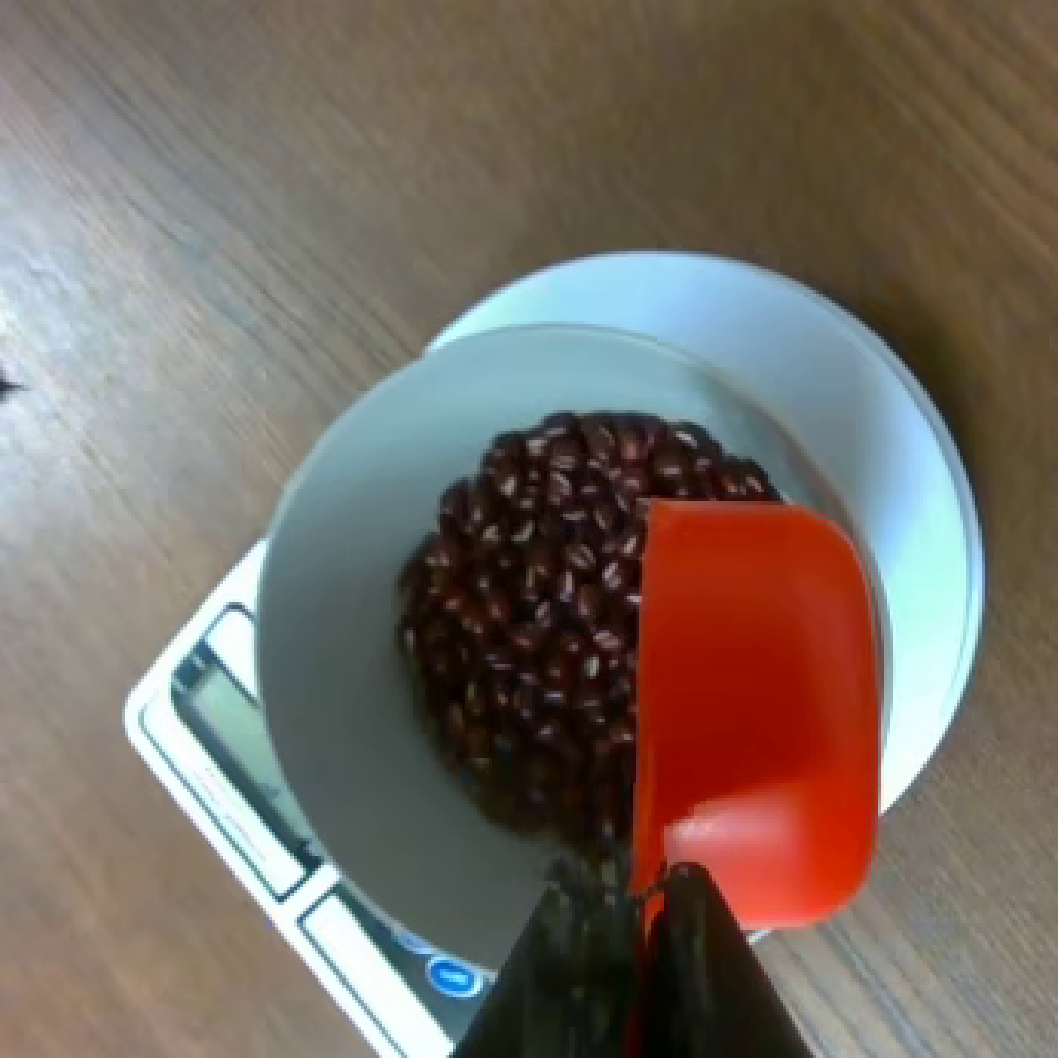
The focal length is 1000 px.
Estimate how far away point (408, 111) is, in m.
0.268
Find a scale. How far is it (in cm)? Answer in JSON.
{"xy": [729, 310], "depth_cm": 21.3}
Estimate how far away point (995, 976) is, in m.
0.246
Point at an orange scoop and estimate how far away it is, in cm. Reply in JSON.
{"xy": [756, 631], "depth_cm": 11.7}
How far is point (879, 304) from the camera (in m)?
0.243
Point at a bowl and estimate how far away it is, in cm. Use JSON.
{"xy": [435, 866], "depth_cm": 20.3}
